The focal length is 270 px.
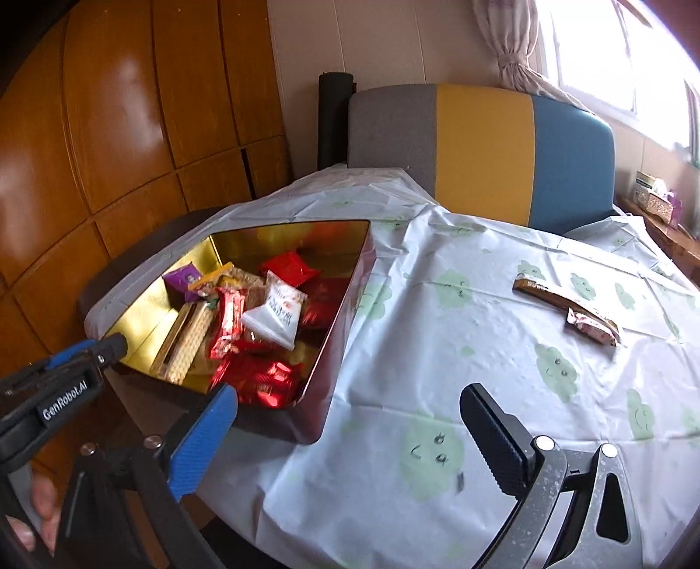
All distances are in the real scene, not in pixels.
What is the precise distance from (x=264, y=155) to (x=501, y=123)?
113.3 cm

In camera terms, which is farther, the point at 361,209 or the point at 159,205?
the point at 159,205

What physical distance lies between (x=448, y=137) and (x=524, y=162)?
0.979ft

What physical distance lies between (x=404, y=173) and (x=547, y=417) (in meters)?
0.880

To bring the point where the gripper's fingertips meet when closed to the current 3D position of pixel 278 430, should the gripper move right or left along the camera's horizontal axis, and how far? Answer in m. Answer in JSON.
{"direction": "left", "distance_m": 0.047}

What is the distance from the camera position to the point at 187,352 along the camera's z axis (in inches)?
8.06

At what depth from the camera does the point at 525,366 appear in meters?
0.200

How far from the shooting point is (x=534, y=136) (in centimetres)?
64.0

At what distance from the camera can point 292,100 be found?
1.169 m

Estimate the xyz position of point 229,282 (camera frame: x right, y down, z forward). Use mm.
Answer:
(-151, -29, 318)

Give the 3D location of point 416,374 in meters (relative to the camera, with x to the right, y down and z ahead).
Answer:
(0.056, 0.056, 0.211)

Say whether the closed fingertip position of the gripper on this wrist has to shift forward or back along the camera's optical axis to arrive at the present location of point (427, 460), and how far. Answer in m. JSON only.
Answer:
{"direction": "forward", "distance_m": 0.024}

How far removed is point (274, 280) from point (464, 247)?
26.7 cm

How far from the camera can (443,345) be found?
0.231m

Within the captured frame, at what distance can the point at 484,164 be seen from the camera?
78.6 cm

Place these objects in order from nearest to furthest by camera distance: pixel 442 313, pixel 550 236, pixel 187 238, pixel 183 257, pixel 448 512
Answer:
1. pixel 448 512
2. pixel 442 313
3. pixel 183 257
4. pixel 550 236
5. pixel 187 238

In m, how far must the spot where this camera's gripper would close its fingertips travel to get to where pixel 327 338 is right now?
0.052

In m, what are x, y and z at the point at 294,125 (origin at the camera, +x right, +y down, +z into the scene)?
(-0.311, -1.041, 1.278)

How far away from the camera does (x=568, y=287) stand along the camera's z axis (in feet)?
0.916

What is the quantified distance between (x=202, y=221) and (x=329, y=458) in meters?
0.738

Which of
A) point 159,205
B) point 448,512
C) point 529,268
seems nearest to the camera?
point 448,512

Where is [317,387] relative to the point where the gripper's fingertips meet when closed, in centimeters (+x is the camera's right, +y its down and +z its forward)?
(-2.0, 1.5, 3.5)

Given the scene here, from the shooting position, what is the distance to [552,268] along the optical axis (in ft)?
1.027

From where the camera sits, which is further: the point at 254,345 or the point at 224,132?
the point at 224,132

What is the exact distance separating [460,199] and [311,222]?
76.4 centimetres

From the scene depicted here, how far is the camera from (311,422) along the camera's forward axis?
159 mm

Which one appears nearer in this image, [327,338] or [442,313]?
[327,338]
